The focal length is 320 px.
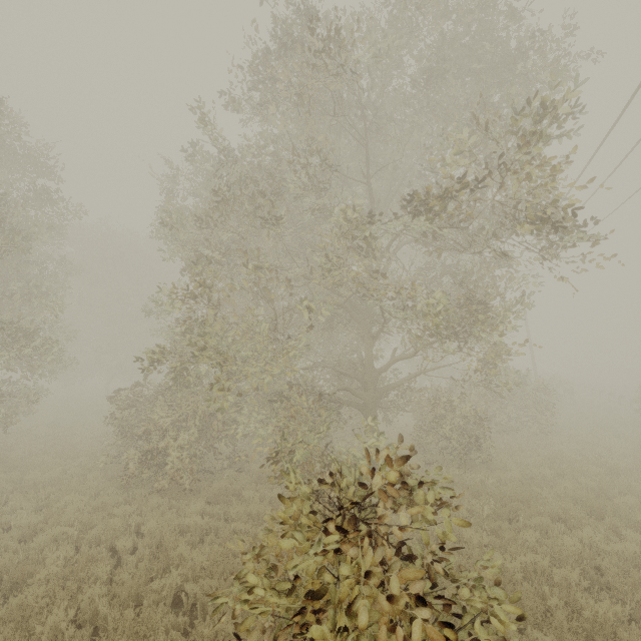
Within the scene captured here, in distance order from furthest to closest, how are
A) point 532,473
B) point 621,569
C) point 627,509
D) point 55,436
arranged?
1. point 55,436
2. point 532,473
3. point 627,509
4. point 621,569

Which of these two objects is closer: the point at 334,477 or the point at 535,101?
the point at 334,477

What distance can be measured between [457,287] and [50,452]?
17.4 meters

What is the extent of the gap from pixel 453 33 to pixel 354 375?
445 inches

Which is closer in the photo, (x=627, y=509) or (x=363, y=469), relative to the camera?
(x=363, y=469)

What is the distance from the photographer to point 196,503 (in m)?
8.67

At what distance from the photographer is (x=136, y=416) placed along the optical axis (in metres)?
12.5

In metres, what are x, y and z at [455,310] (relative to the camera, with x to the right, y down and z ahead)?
(3.44, -0.24, 8.19)

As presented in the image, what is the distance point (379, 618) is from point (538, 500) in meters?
10.5

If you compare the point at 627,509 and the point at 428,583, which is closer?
the point at 428,583

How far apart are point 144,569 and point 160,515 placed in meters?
2.40

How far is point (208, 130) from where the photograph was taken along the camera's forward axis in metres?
7.20

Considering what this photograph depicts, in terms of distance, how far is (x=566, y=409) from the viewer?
23.2m

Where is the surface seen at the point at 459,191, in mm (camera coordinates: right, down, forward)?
(2240, -2078, 5176)

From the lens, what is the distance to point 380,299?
26.1 feet

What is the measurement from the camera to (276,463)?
7.02 meters

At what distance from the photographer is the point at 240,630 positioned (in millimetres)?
2461

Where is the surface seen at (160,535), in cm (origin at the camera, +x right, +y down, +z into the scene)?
(-384, 517, 771)

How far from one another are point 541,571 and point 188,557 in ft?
24.6

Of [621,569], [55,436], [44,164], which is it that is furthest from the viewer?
[55,436]

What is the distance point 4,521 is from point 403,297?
38.8 ft

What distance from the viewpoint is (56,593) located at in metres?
5.62

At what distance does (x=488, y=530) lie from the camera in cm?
820
